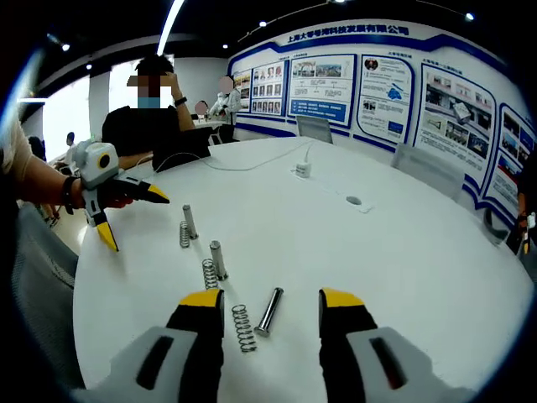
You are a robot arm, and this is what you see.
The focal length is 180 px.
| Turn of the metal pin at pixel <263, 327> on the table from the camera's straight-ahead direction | 15 deg |
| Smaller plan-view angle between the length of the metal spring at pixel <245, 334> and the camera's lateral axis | 73 deg |
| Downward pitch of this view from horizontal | 30 deg |
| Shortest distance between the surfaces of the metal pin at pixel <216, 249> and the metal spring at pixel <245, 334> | 3.9 cm |
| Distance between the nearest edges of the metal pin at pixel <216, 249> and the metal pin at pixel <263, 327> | 6.1 cm |
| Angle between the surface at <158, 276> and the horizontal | 0 deg |
